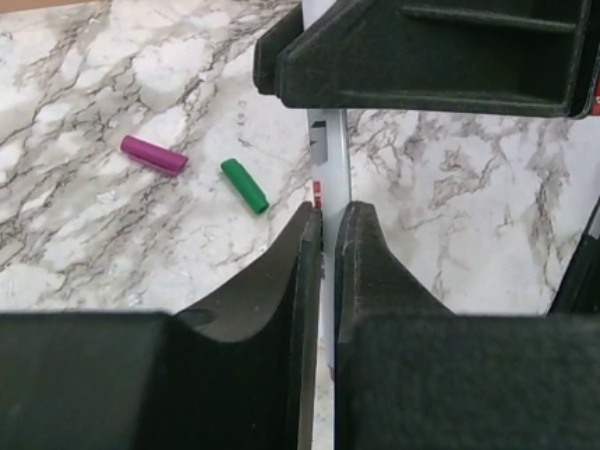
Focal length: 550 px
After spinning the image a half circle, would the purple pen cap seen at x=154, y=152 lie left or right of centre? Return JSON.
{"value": "right"}

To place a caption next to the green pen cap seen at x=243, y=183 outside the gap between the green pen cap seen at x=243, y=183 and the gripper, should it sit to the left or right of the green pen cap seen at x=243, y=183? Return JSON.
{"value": "left"}

